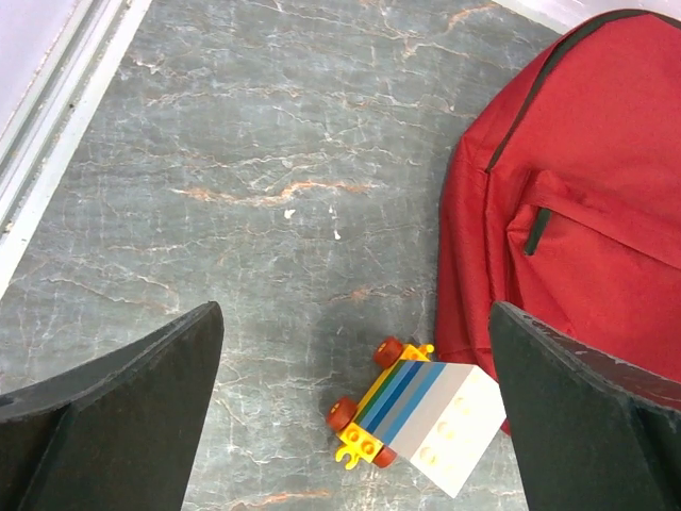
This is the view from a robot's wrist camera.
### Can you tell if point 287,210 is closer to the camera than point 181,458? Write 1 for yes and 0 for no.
0

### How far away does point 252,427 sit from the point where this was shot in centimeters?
Around 38 centimetres.

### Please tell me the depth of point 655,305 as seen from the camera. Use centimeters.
Around 44 centimetres.

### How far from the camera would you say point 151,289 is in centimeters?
Around 38 centimetres.

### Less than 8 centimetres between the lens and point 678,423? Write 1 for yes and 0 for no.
1

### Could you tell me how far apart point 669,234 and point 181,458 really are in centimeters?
Around 48 centimetres.

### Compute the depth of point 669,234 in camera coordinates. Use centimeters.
Around 43 centimetres.

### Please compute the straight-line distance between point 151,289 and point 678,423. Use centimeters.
Around 38 centimetres.

